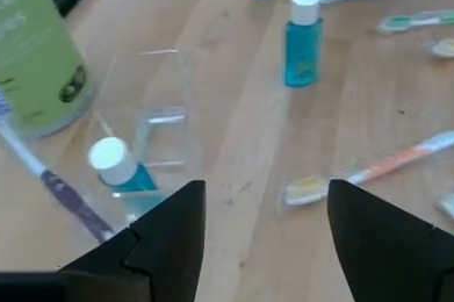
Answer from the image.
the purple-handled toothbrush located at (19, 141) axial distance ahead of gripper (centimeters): 9.0
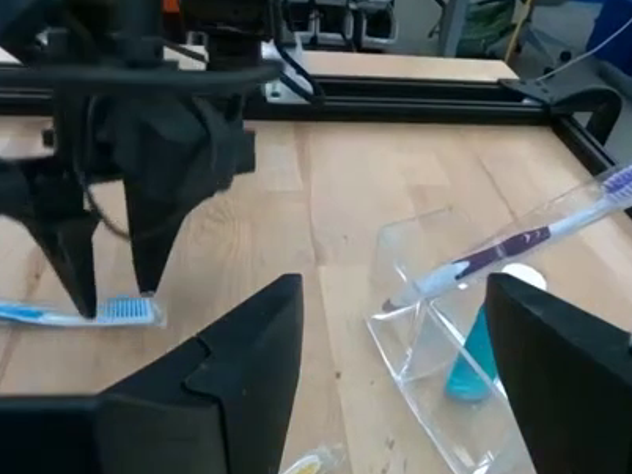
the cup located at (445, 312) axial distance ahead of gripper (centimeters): 21.0
